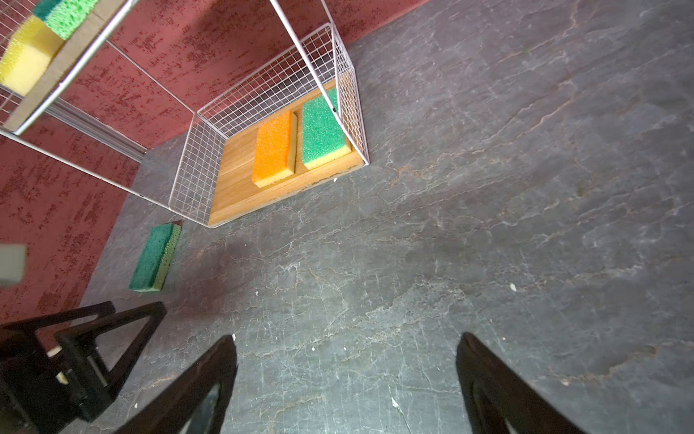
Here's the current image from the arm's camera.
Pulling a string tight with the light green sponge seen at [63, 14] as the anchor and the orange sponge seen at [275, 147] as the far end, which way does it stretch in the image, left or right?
right
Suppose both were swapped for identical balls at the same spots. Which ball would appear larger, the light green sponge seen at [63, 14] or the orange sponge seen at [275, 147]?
the light green sponge
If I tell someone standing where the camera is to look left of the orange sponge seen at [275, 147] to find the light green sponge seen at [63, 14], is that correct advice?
yes
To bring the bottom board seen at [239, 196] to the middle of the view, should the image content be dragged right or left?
right
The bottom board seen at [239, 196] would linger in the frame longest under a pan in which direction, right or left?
left
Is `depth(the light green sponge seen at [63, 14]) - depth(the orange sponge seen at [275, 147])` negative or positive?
negative
